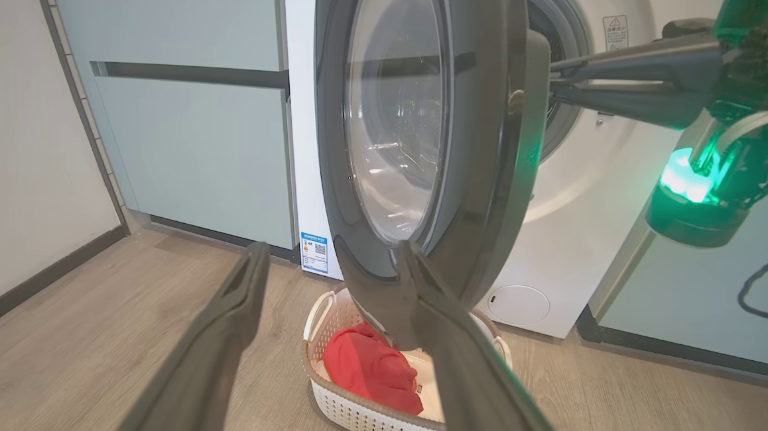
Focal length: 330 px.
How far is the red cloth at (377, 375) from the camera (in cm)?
50.2
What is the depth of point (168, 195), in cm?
89.7
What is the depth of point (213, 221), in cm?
88.6
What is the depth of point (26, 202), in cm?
76.0
